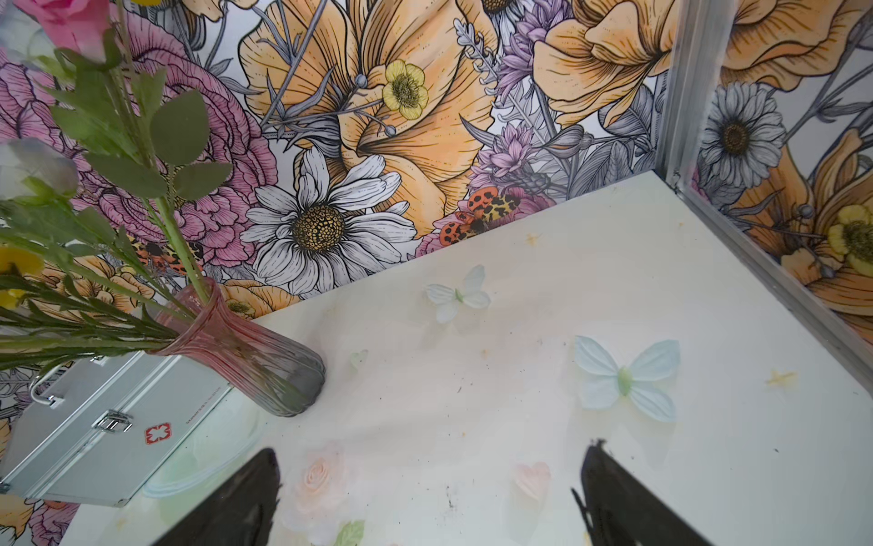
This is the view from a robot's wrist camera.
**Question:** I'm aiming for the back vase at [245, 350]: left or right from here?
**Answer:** Left, no doubt.

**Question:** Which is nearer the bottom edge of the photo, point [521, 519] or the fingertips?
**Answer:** Point [521, 519] is nearer the bottom of the photo than the fingertips.

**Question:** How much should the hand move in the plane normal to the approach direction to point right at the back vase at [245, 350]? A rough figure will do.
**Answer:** It's 24 cm left and 16 cm down in the gripper's frame.

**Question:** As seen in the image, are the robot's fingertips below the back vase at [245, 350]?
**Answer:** Yes.

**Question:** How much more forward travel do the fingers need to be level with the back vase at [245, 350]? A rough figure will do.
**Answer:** Around 25 cm forward.

